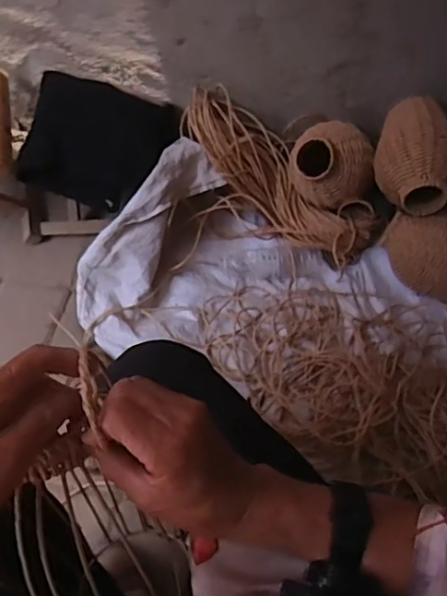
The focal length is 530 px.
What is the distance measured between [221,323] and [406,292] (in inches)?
17.43

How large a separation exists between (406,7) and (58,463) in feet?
3.640

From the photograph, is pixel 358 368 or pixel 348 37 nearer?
pixel 358 368

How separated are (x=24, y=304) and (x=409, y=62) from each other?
3.261ft

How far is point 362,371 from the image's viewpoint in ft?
3.185

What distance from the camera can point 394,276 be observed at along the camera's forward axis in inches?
48.16

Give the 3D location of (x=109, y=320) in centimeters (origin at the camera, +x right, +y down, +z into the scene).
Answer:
(-22.9, 4.7, 107.9)

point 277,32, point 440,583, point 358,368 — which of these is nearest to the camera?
point 440,583

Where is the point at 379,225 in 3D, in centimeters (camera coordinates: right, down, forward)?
(36.1, -16.6, 123.1)

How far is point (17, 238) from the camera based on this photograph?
127.3 cm

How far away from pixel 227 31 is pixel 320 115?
0.933ft

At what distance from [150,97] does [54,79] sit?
0.849 feet

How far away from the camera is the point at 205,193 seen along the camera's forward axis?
1.237 meters

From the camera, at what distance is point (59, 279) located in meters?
1.199

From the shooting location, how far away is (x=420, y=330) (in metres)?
1.153

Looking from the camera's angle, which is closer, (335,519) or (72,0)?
(335,519)

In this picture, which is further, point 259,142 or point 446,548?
point 259,142

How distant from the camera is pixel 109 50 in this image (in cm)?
122.5

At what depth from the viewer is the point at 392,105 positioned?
1267mm

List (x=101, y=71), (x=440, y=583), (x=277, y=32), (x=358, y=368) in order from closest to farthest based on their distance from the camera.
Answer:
(x=440, y=583)
(x=358, y=368)
(x=277, y=32)
(x=101, y=71)

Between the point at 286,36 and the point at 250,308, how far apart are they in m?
0.575

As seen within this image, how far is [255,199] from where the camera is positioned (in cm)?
121.9

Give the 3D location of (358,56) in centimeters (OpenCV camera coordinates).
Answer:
(29.5, -52.2, 117.0)
